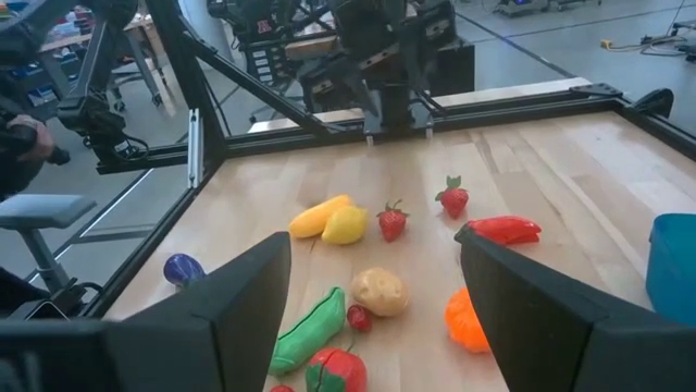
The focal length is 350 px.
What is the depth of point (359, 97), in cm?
40.6
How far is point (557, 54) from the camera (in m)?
3.606
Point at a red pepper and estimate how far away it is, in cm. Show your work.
Pixel: (508, 230)
Edge pixels: (473, 230), (541, 230)
Apparent size = 541 - 473 = 68 px
Real size ≈ 7.2 cm
Distance from the camera = focal length · real size / apparent size = 350 · 7.2 / 68 = 37.1 cm
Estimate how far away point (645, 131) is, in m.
0.524
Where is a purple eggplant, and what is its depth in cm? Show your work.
Pixel: (185, 271)
Edge pixels: (165, 278), (197, 261)
Apparent size = √((197 - 165)² + (278 - 261)²) = 36 px
Real size ≈ 3.9 cm
Distance from the camera = focal length · real size / apparent size = 350 · 3.9 / 36 = 37.9 cm
